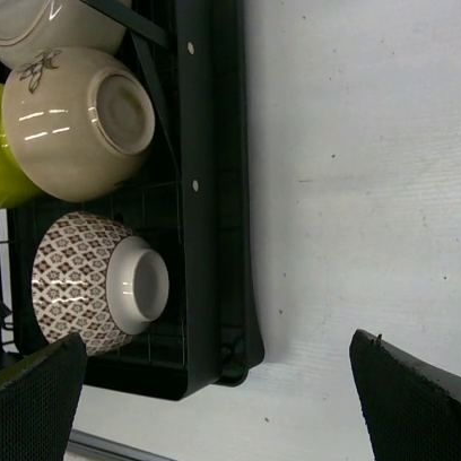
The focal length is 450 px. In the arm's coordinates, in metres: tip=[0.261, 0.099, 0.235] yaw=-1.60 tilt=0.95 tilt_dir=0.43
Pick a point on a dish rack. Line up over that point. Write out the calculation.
Dish rack: at (184, 203)
Where the gripper would land: (373, 286)
Error right in the picture ≈ -0.100 m
Error up in the picture ≈ 0.058 m
Picture right, in the arm's axes = (cos(yaw), sin(yaw)) = (cos(-1.60), sin(-1.60)) = (-0.029, -1.000)
Picture up, in the arm's axes = (-sin(yaw), cos(yaw)) = (1.000, -0.029)
Move = error right × picture right + error up × picture up = -0.100 × (-0.029, -1.000) + 0.058 × (1.000, -0.029) = (0.061, 0.098) m
New position = tip + move = (0.261, 0.099) + (0.061, 0.098) = (0.322, 0.197) m
Length of the move = √(0.061² + 0.098²) = 0.115 m
Lined up to begin with (within 0.02 m)? 0.115 ≥ 0.02, so no
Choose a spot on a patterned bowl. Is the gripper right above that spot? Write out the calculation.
Patterned bowl: at (98, 285)
Where the gripper would land: (373, 286)
Error right in the picture ≈ -0.149 m
Error up in the picture ≈ 0.004 m
Picture right, in the arm's axes = (cos(yaw), sin(yaw)) = (cos(-1.60), sin(-1.60)) = (-0.029, -1.000)
Picture up, in the arm's axes = (-sin(yaw), cos(yaw)) = (1.000, -0.029)
Move = error right × picture right + error up × picture up = -0.149 × (-0.029, -1.000) + 0.004 × (1.000, -0.029) = (0.008, 0.149) m
New position = tip + move = (0.261, 0.099) + (0.008, 0.149) = (0.269, 0.248) m
Length of the move = √(0.008² + 0.149²) = 0.149 m
Lined up (within 0.02 m)? 0.149 ≥ 0.02, so no
